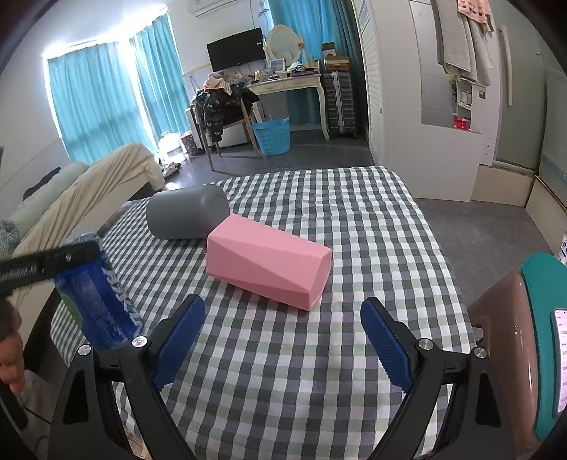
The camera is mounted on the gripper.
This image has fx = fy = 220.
Is it the case that the spot at pixel x=232, y=361 is closer to the camera than the spot at pixel x=324, y=132? Return a boolean.
Answer: true
Do you think the pink faceted cup seen at x=269, y=262 or the spot at pixel x=455, y=168 is closer to the camera?
Answer: pink faceted cup seen at x=269, y=262
Tell me the distance from the viewpoint to the spot at pixel x=203, y=374. In millimeters, please. Just the number.
Answer: 144
Looking at this photo, what's the depth of the spot at pixel x=282, y=317 in millimeters? Just the number.
Answer: 178
